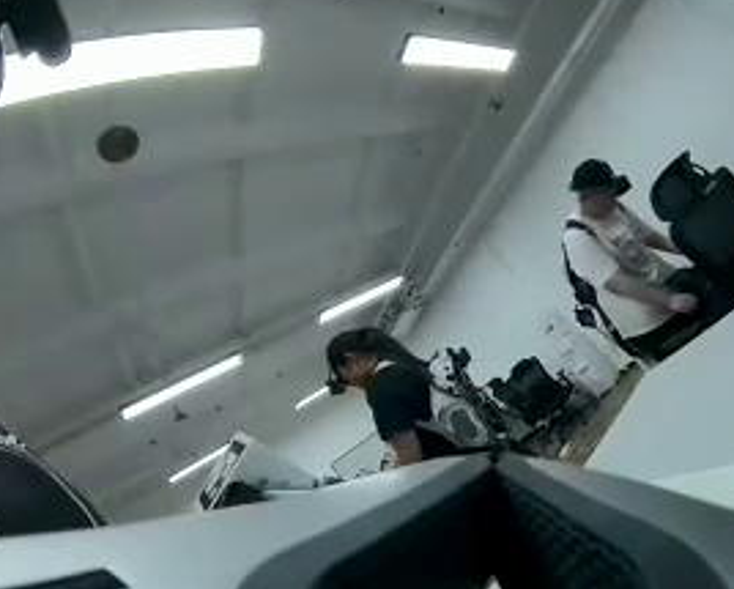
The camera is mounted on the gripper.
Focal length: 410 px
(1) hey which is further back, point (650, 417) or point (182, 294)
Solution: point (182, 294)
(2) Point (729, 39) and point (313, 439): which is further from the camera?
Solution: point (313, 439)
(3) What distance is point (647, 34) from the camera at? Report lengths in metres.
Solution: 3.02 m
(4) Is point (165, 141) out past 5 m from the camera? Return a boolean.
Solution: false
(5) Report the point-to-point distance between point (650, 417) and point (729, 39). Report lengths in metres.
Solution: 4.11 m
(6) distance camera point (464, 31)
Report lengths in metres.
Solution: 3.63 m
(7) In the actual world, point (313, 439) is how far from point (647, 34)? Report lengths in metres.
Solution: 6.90 m
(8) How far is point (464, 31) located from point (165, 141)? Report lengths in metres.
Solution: 2.90 m
